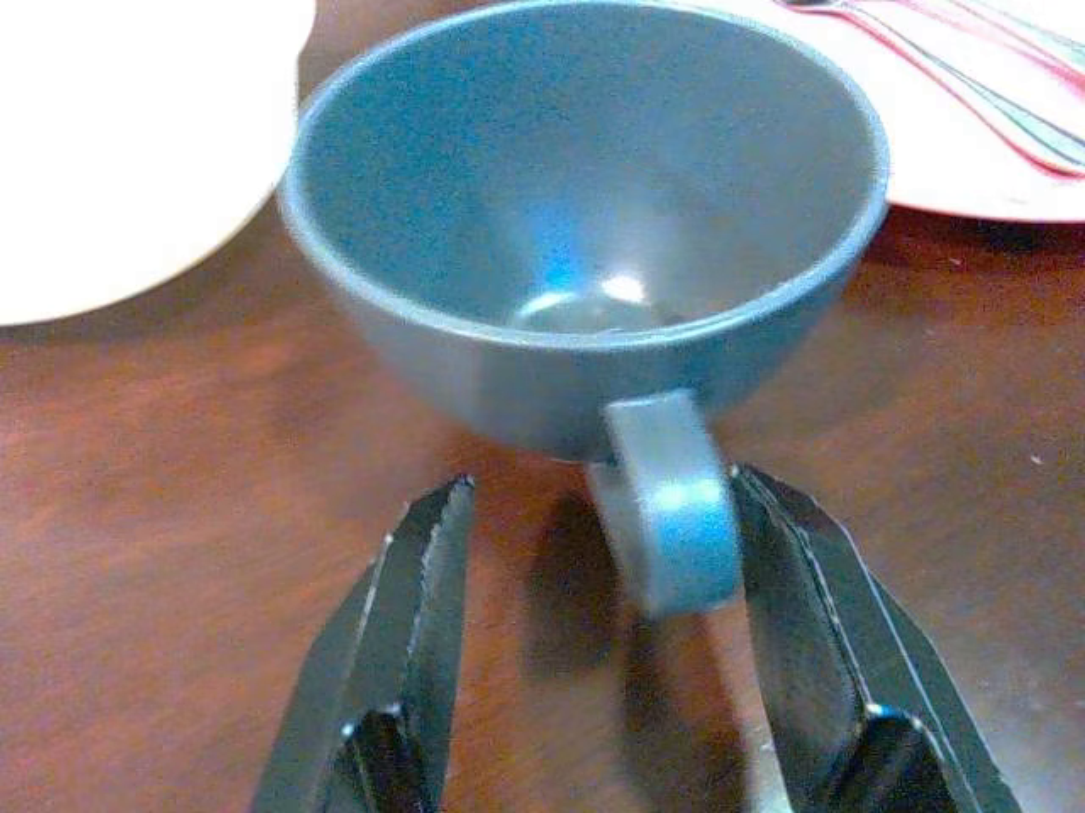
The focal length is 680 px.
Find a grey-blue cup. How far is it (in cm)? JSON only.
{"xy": [587, 254], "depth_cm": 17.2}
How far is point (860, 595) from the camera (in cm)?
7.4
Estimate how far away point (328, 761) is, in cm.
5.9
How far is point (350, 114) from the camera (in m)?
0.132
